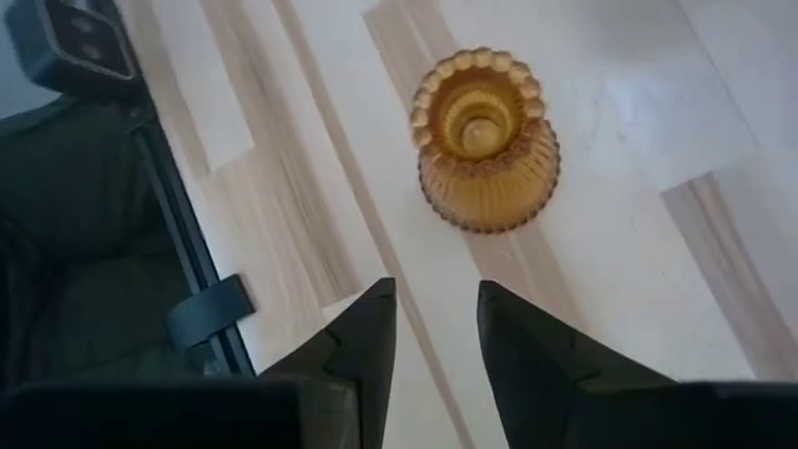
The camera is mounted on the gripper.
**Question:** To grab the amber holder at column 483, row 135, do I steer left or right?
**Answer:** right

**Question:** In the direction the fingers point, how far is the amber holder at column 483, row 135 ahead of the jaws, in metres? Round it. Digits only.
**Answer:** 0.03

